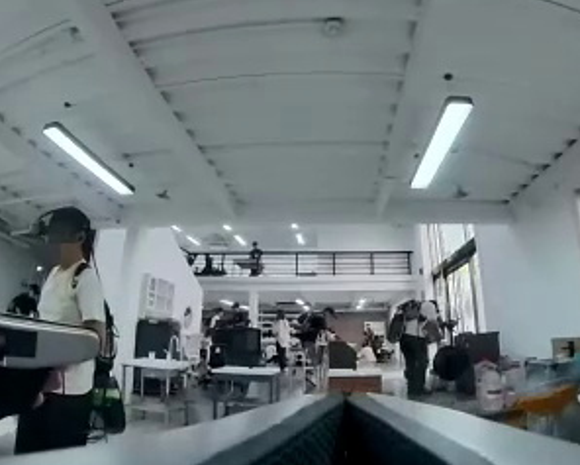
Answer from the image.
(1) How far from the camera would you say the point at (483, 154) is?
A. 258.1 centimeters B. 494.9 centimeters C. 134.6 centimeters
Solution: A.
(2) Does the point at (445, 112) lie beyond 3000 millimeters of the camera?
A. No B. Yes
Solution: A.
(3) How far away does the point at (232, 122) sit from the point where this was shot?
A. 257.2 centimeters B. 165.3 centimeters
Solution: A.
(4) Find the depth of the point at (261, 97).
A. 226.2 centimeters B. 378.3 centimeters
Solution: A.
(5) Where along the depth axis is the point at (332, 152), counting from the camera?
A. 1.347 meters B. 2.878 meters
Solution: B.
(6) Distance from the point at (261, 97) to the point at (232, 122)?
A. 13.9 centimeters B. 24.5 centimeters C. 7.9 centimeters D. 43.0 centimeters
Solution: D.
